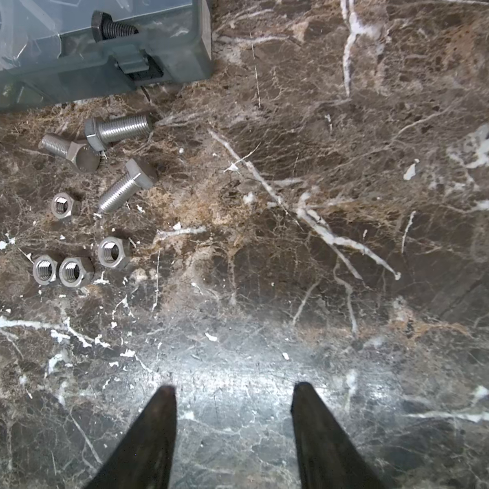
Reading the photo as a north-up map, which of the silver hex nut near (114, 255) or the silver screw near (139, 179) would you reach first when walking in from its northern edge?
the silver screw

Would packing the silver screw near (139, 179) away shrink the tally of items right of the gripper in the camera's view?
no

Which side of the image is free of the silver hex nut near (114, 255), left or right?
right

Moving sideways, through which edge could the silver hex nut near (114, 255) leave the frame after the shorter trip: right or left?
left

